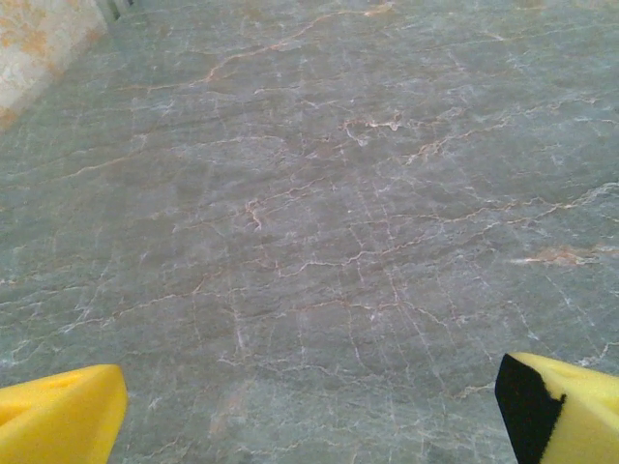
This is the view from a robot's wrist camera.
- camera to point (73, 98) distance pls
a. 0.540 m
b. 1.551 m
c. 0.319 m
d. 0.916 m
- c
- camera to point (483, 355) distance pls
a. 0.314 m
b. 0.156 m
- b
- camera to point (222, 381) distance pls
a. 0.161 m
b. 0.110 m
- a
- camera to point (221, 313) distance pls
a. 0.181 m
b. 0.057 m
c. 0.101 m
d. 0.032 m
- a
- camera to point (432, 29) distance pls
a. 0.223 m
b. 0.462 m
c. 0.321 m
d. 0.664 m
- c
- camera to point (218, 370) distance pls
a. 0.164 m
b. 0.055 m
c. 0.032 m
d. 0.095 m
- a
